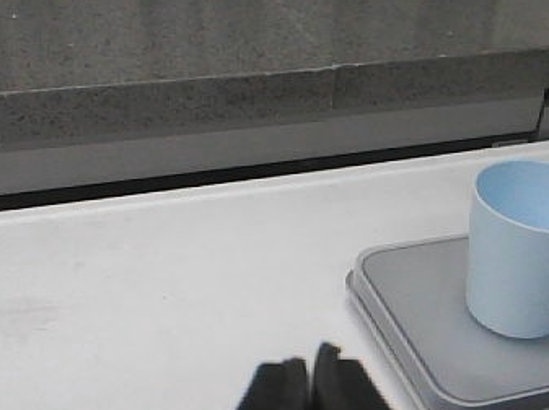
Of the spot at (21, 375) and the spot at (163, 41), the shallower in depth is the spot at (21, 375).
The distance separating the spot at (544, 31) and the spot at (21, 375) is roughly fifty-three centimetres.
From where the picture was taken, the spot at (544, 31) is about seventy-two centimetres away.
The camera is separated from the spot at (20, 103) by fifty-seven centimetres.
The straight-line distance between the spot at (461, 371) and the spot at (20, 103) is thirty-five centimetres.
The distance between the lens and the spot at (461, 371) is forty-three centimetres.
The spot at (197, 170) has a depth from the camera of sixty-six centimetres.
